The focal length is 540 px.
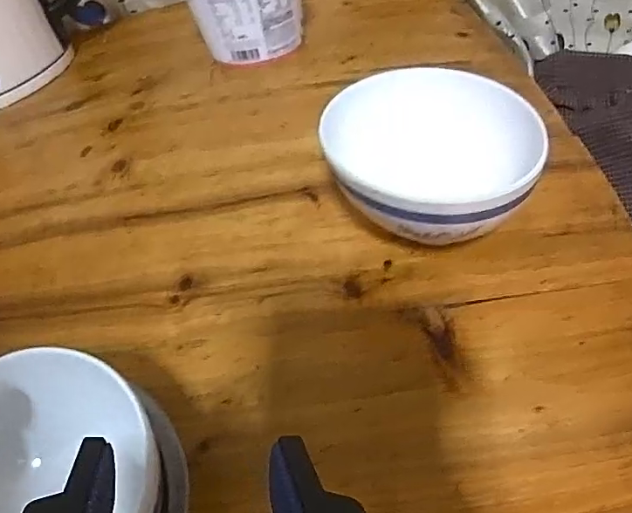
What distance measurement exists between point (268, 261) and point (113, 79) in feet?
1.038

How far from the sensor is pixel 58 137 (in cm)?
42.4

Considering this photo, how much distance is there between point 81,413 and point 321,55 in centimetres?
37.1

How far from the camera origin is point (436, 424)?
0.217 metres

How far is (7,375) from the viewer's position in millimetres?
184

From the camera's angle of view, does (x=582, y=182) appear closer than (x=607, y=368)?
No

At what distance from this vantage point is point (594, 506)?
0.597ft

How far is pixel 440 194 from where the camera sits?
0.937 feet

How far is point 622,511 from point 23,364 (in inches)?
10.02

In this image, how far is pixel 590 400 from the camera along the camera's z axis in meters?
0.214

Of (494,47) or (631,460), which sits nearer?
(631,460)

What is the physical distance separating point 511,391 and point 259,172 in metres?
0.207

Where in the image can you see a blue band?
(436, 218)

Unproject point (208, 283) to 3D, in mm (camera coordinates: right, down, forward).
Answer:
(-58, 15, 284)

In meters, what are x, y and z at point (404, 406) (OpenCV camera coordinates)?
(0.040, 0.063, 0.224)

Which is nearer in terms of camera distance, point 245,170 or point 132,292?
point 132,292

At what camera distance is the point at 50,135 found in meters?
0.430

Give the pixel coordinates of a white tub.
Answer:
[250,1]

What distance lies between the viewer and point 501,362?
23.3 centimetres
